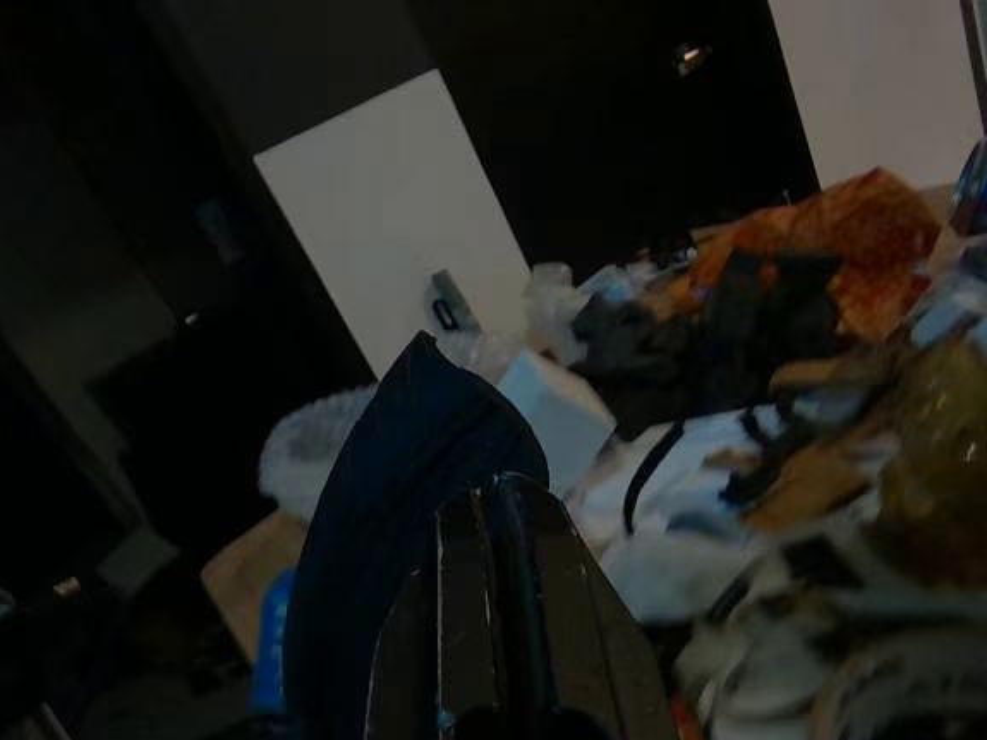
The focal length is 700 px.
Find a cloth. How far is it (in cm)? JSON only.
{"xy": [378, 500], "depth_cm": 12.1}
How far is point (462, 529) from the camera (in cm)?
9.0
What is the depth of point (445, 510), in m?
0.096
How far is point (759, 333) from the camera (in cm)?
51.5
